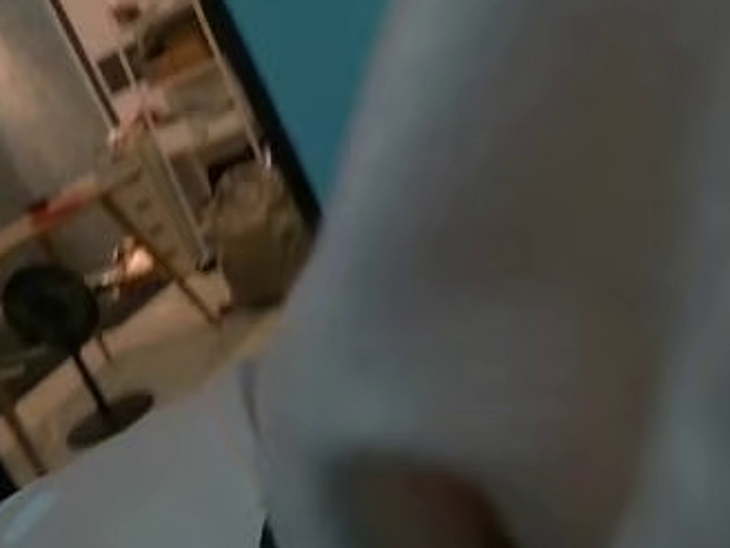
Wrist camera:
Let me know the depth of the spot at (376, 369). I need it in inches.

2.4 in

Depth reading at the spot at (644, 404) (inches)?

2.5 in

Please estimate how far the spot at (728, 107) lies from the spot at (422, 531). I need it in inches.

1.4 in

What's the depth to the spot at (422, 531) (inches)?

2.5 in

